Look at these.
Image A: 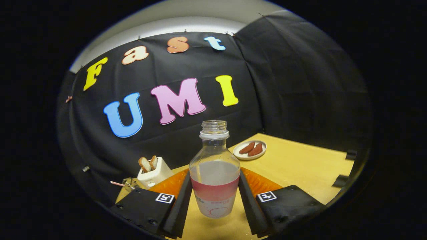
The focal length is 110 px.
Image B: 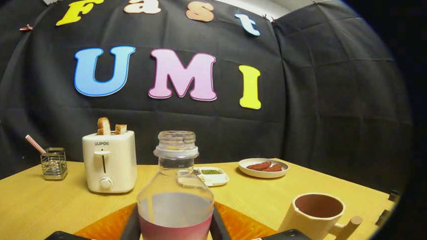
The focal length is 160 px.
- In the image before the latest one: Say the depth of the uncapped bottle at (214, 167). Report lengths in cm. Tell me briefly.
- It's 10.3 centimeters away.
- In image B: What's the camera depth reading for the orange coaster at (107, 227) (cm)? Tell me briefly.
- Roughly 7.0 centimeters.
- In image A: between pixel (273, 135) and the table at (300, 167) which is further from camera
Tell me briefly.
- Pixel (273, 135) is more distant.
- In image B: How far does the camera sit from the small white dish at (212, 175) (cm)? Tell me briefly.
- It's about 46.9 centimeters away.
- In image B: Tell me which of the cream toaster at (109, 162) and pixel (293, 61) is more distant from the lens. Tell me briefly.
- Pixel (293, 61), it's more distant.
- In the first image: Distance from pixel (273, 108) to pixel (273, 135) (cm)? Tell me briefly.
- It's about 32.3 centimeters.
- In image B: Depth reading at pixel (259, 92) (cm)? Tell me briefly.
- Maybe 96.7 centimeters.
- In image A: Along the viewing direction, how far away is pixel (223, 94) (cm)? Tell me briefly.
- Its depth is about 83.7 centimeters.
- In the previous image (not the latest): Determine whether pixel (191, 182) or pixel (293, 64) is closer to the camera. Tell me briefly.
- Going with pixel (191, 182).
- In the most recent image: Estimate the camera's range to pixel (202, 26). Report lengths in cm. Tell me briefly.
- I'd say 83.3 centimeters.
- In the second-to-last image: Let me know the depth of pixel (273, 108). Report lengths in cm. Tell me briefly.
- 93.1 centimeters or so.
